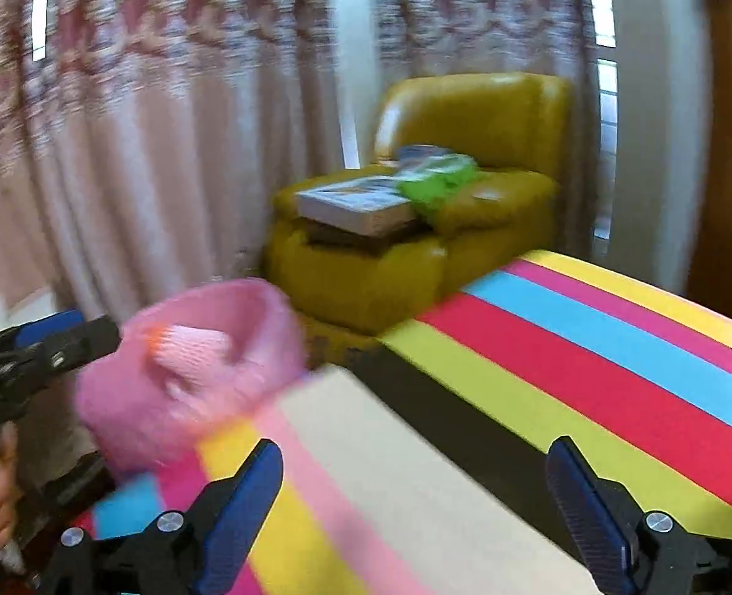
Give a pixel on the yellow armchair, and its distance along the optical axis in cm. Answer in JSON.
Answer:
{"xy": [463, 196], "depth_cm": 94.4}

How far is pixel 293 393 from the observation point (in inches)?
11.47

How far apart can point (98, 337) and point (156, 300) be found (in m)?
1.088

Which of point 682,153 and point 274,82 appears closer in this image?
point 682,153

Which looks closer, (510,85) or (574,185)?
(510,85)

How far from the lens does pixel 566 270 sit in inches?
15.55

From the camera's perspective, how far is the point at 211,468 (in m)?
0.233

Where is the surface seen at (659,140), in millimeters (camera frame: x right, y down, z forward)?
(999, -606, 979)

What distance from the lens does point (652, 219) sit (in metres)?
1.124

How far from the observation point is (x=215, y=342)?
1.318ft

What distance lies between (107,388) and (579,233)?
1730 millimetres

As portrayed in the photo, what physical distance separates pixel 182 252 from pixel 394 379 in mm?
1129

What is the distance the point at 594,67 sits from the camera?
1.131m

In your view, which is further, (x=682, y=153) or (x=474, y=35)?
(x=474, y=35)

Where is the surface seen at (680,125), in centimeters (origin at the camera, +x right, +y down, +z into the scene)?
(103.8, -65.2, 88.8)

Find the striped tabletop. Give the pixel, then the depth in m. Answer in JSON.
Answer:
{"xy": [599, 370], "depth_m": 0.247}

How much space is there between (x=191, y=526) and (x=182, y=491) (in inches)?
7.42

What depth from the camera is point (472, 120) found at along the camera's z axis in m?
1.324

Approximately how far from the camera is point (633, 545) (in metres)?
0.051
